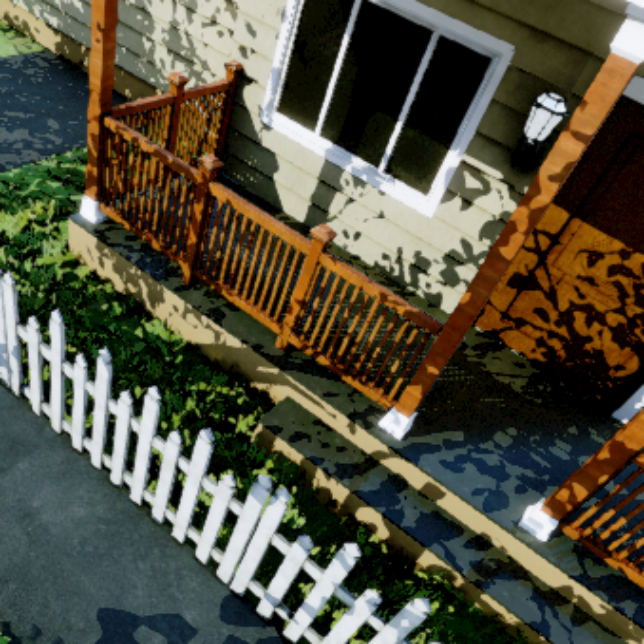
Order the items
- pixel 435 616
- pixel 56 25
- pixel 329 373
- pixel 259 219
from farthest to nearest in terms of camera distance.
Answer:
pixel 56 25 → pixel 329 373 → pixel 259 219 → pixel 435 616

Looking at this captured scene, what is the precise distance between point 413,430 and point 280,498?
184cm

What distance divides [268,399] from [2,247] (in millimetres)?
2801

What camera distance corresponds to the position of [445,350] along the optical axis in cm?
416

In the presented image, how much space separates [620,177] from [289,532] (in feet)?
11.8

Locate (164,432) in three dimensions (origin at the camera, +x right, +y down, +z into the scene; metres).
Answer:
(-1.20, 0.85, 4.43)

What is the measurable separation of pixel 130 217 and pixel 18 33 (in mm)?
5259

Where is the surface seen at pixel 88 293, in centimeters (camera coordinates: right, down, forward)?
(-209, -24, 531)

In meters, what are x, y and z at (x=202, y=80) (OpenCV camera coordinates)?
(-1.49, -2.80, 7.76)

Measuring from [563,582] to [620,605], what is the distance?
0.35 m

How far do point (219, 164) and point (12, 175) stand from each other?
10.1ft

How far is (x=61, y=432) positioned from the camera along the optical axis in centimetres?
420

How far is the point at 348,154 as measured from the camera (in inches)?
242

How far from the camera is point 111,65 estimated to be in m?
4.86

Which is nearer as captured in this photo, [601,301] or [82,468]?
[82,468]

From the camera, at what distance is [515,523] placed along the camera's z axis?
14.2ft

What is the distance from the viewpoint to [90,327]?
507 cm

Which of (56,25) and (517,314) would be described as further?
(56,25)

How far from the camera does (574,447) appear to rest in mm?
5182

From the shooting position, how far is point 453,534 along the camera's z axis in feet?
14.2

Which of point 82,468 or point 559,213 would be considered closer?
point 82,468

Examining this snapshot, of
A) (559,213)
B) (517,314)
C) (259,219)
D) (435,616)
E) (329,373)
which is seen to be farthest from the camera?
(517,314)

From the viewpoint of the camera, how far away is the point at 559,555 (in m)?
4.22
